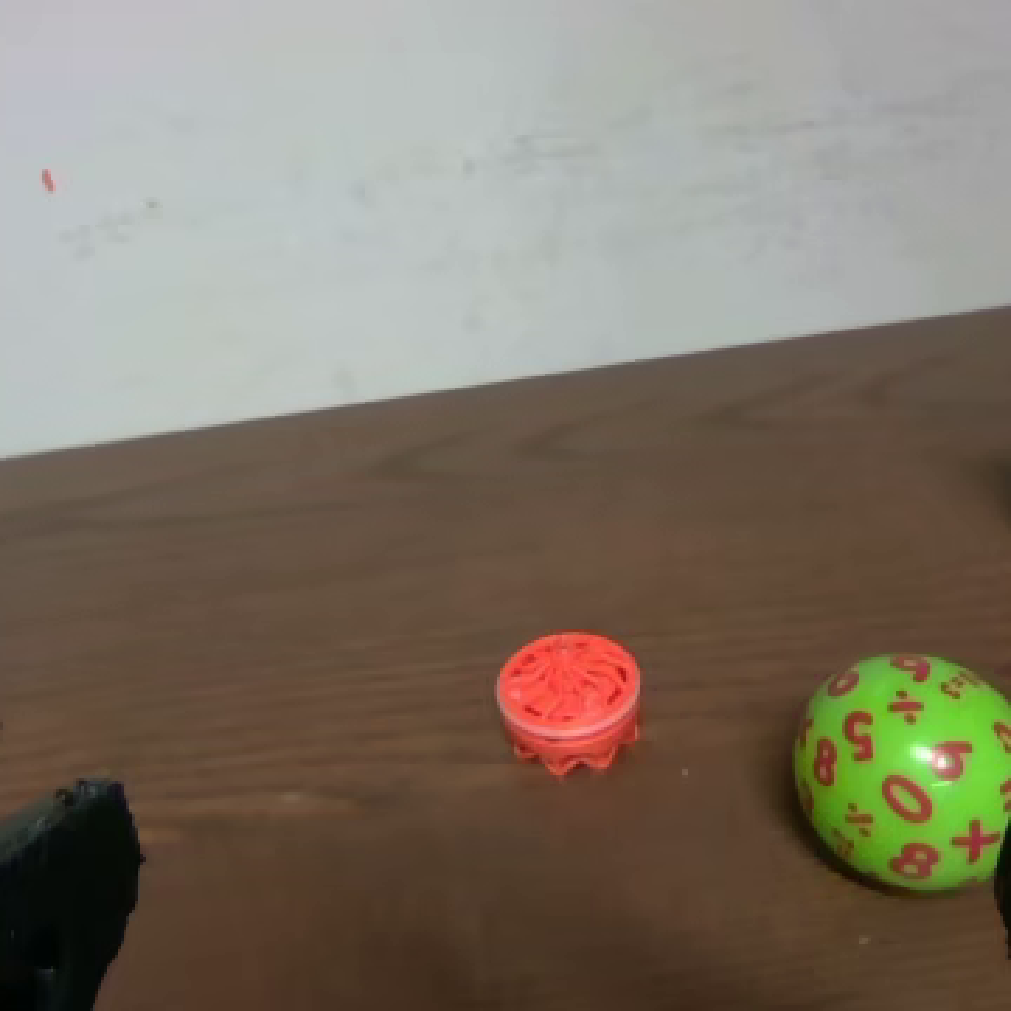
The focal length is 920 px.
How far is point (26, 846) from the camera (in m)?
0.08
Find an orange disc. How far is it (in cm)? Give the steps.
Position in the image: (565, 686)
Edge pixels: (498, 703), (638, 703)
Apparent size = 638 − 498 = 140 px
Actual size ≈ 4.9 cm
Distance = focal length × actual size ÷ apparent size = 920 × 4.9 ÷ 140 = 32.2 cm
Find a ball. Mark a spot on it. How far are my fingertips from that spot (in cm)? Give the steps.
Where the fingertips would meet: pixel (543, 830), depth ≈ 9.5 cm
Ball: pixel (916, 759), depth ≈ 23.5 cm
Forward = object depth − fingertip depth = 23.5 − 9.5 = 14.0 cm
Right of the fingertips ≈ 9.5 cm
Down from the fingertips ≈ 3.1 cm
Straight-line distance = √(forward² + right² + down²) = √(14.0² + 9.5² + 3.1²) = 17.2 cm
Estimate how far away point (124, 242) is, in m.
0.54
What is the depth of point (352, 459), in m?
0.54
